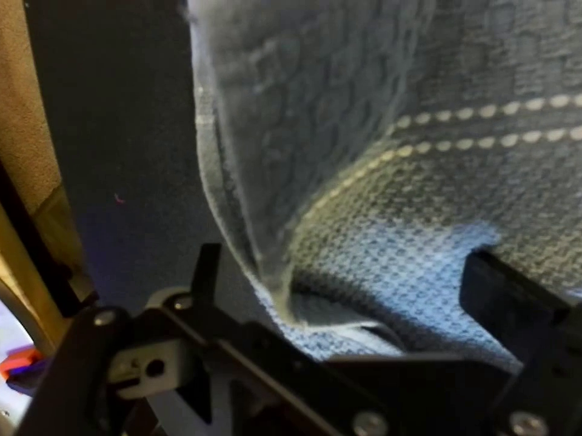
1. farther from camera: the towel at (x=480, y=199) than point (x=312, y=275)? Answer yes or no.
No
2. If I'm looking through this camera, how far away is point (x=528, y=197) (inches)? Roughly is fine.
It's roughly 5 inches from the lens.
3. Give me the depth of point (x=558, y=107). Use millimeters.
I'd estimate 122 millimeters.
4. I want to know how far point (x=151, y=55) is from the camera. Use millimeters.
The camera is 155 millimeters from point (x=151, y=55).
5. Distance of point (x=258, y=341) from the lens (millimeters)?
I'd estimate 92 millimeters.
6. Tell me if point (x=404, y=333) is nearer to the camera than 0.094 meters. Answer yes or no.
No
